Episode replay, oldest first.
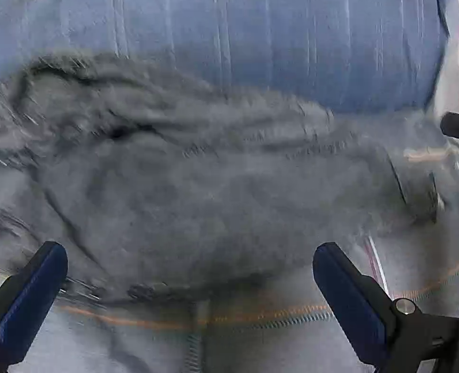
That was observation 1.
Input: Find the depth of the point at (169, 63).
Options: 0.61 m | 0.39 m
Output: 0.39 m
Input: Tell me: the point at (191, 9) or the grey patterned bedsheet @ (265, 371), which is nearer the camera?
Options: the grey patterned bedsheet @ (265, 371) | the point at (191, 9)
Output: the grey patterned bedsheet @ (265, 371)
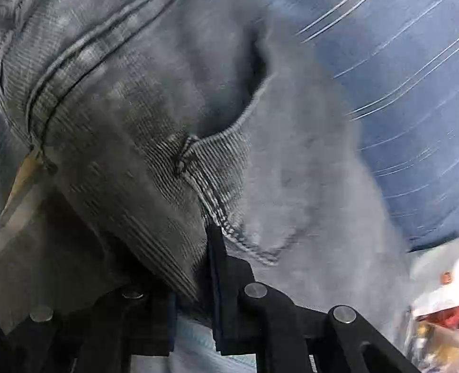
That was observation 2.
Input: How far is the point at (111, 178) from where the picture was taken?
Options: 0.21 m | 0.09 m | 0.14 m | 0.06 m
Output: 0.09 m
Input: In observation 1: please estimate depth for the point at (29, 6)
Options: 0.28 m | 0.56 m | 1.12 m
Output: 0.28 m
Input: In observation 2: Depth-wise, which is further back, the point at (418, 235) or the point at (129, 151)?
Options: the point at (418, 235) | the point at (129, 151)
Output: the point at (418, 235)
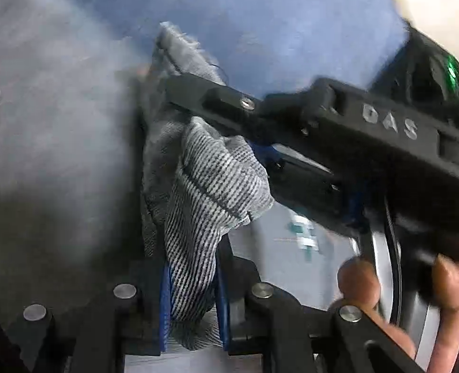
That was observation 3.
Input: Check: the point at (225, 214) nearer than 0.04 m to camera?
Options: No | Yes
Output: No
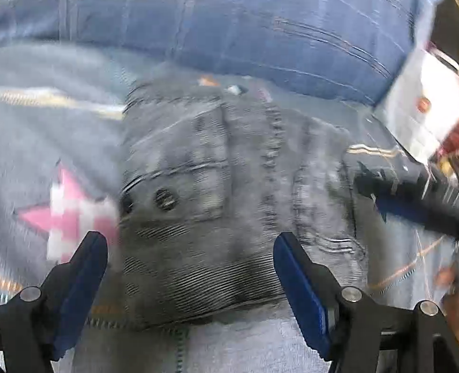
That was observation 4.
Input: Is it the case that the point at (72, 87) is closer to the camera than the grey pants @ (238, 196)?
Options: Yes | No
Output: No
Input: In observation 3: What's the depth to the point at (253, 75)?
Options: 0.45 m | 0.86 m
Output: 0.45 m
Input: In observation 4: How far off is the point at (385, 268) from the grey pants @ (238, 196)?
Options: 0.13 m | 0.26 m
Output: 0.26 m
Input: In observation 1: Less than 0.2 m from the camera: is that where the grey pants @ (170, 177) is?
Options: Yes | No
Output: No
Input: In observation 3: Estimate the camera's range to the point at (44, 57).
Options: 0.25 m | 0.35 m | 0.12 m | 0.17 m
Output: 0.17 m
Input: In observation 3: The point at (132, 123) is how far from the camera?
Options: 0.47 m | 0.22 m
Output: 0.22 m
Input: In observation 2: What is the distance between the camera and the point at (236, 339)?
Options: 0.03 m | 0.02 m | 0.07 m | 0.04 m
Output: 0.07 m
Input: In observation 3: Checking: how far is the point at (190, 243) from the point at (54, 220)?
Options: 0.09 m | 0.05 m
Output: 0.09 m
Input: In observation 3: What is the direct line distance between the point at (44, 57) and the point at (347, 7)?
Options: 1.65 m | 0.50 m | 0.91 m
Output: 0.50 m
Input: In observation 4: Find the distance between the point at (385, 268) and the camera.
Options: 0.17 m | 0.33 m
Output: 0.33 m
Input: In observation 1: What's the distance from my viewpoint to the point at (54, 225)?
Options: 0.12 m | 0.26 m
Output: 0.26 m
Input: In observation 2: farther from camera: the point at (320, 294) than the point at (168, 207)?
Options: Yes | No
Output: Yes
